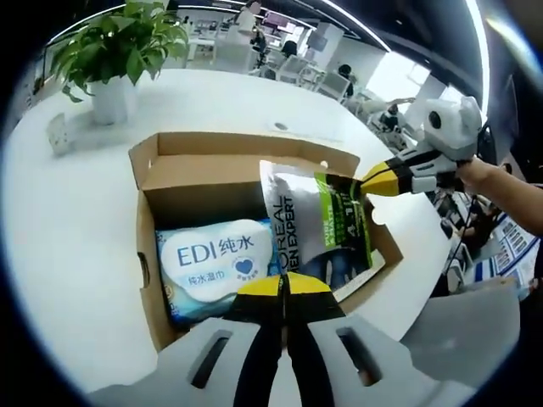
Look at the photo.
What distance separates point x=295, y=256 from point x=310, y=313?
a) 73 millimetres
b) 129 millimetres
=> a)
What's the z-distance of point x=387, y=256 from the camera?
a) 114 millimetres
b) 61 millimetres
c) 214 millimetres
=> c)
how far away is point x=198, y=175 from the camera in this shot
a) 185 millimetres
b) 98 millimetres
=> a)
